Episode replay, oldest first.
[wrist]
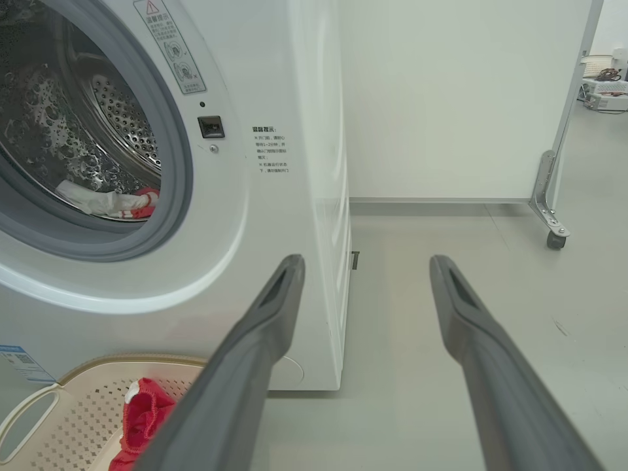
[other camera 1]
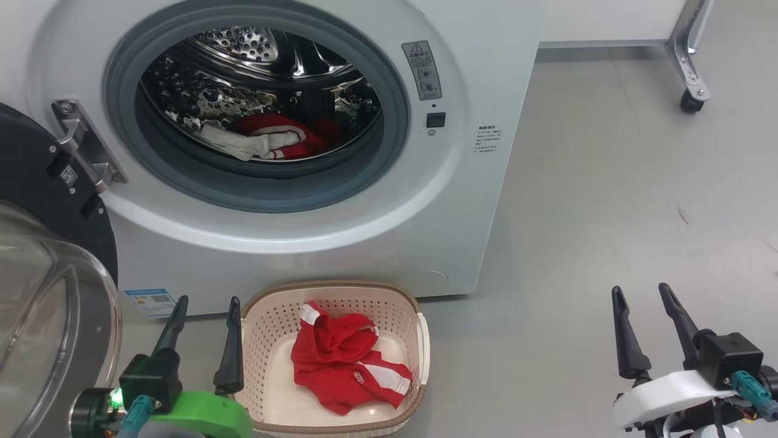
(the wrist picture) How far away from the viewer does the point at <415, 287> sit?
Approximately 720 millimeters
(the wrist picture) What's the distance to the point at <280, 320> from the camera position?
Approximately 80 millimeters
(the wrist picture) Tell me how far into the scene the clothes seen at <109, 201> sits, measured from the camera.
Approximately 473 millimeters
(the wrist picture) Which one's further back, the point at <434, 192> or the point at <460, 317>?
The point at <434, 192>
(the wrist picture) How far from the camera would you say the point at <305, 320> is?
Approximately 422 millimeters
